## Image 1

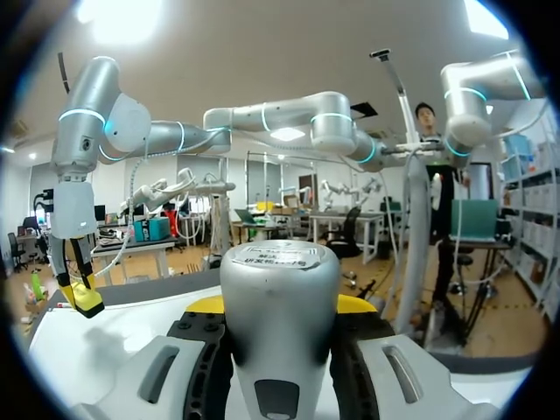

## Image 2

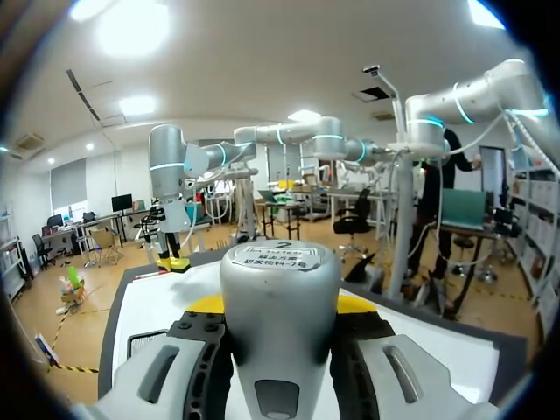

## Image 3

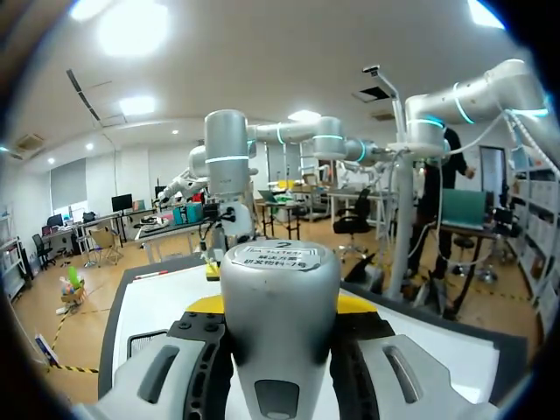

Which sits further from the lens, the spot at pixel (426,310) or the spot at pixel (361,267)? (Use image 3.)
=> The spot at pixel (361,267) is the more distant one.
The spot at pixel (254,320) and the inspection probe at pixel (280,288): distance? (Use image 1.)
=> Around 0.02 m.
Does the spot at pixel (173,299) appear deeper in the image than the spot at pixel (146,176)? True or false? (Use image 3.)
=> False.
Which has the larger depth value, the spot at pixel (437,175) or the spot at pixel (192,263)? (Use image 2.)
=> That would be the spot at pixel (437,175).
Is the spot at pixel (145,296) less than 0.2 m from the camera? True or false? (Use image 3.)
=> False.
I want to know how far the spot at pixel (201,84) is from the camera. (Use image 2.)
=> Approximately 2.06 m.
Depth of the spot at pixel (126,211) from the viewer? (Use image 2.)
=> The spot at pixel (126,211) sits about 3.35 m away.
